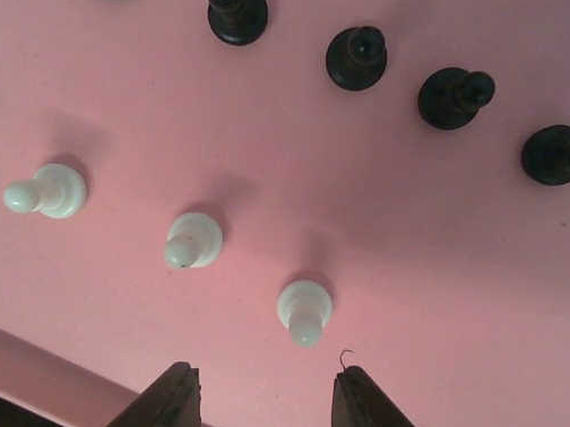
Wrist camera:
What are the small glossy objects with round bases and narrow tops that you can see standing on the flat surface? Game pawns
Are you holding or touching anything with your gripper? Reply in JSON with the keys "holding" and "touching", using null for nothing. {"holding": null, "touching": null}
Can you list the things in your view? White pawns, black pawns, pink surface, gripper fingers
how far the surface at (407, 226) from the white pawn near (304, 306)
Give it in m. 0.037
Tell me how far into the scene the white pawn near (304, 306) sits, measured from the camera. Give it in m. 0.120
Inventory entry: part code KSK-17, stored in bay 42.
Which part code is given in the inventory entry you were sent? KSK-17
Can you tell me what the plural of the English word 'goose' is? Geese
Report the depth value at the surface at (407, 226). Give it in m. 0.127
